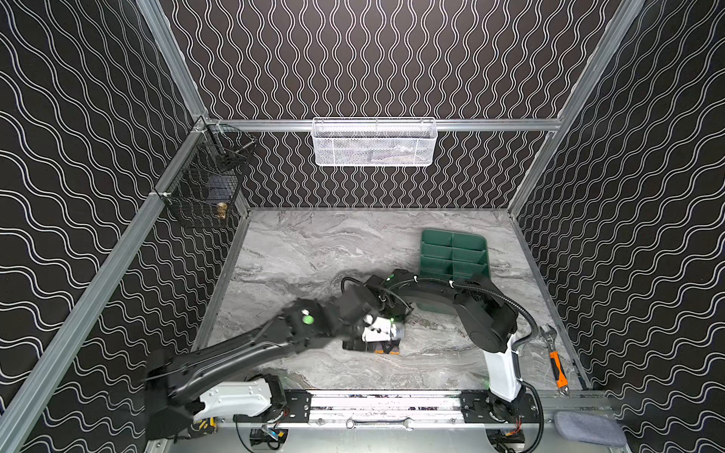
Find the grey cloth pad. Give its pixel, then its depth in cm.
(583, 427), 70.5 cm
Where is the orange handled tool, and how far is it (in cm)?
(556, 363), 82.2 cm
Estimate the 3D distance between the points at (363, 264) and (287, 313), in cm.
58.0
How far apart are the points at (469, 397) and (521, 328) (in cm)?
29.3
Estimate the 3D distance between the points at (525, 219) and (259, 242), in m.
1.109
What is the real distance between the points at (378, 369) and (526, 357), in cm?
44.6
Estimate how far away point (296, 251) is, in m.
1.090
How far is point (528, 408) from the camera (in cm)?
75.3
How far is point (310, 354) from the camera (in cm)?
85.4
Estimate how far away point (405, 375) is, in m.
0.814
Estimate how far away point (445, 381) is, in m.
0.806
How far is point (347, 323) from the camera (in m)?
0.524
